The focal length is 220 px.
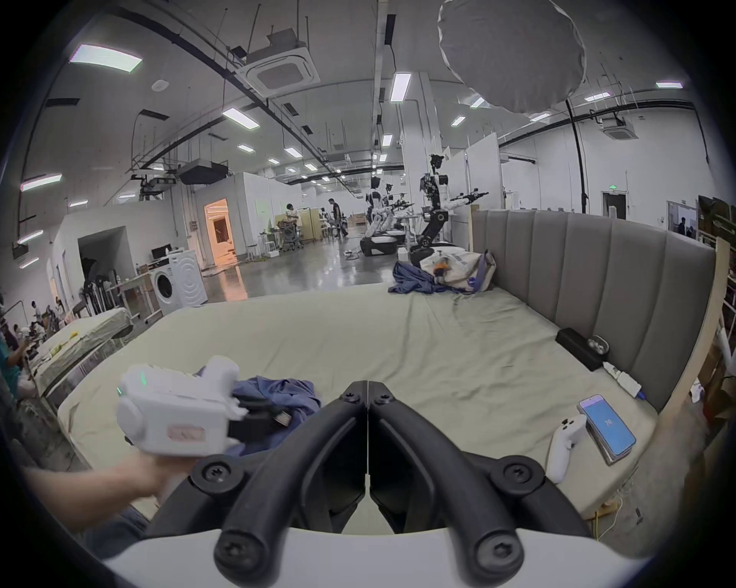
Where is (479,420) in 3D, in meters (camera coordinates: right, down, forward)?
(0.203, 0.230, 0.320)

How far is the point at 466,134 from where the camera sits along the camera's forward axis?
19.108 ft

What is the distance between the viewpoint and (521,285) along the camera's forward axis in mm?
700

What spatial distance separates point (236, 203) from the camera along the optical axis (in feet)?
18.97

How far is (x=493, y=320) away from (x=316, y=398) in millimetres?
571

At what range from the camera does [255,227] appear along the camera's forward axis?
6073 mm

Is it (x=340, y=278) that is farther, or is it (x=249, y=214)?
(x=249, y=214)

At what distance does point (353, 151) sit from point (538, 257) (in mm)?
7741

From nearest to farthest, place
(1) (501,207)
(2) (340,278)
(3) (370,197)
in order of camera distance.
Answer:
(1) (501,207) → (2) (340,278) → (3) (370,197)

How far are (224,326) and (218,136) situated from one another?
24.509 ft

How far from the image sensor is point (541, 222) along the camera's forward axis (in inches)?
21.14

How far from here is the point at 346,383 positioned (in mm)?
465

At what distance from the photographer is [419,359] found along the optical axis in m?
0.52

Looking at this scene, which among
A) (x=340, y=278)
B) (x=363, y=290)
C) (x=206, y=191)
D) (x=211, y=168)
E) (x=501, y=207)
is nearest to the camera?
(x=363, y=290)

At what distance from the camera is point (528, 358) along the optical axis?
0.43 meters

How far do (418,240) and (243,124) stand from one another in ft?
14.79

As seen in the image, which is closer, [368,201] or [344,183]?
[368,201]

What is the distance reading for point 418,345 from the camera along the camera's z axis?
0.57m

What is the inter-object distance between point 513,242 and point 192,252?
361.3 centimetres

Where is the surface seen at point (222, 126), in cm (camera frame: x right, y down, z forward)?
(-423.0, -488.4, 412.9)

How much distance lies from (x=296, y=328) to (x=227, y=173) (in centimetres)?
781.3

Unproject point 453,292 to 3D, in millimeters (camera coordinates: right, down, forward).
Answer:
(368, -10, 891)

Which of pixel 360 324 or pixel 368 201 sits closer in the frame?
pixel 360 324
